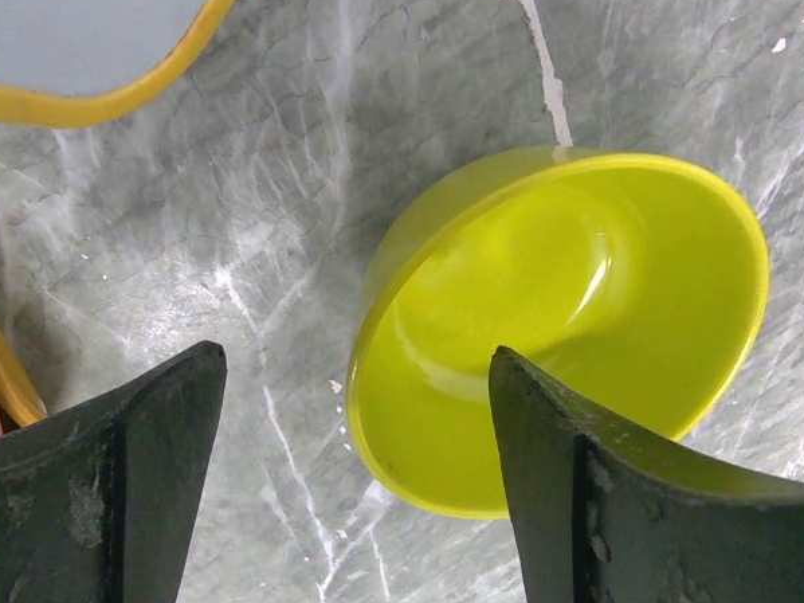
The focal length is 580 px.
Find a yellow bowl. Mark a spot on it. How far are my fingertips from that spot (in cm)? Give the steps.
Where the fingertips would meet: pixel (354, 355), depth: about 14.9 cm
Yellow bowl: pixel (577, 298), depth: about 19.2 cm
Ahead = object depth - fingertip depth = 19.2 - 14.9 = 4.3 cm
Right of the fingertips: about 7.2 cm
Down from the fingertips: about -1.4 cm
Straight-line distance = sqrt(ahead^2 + right^2 + down^2) = sqrt(4.3^2 + 7.2^2 + (-1.4)^2) = 8.5 cm
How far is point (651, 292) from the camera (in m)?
0.179
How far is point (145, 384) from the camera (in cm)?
11.0
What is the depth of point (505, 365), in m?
0.131
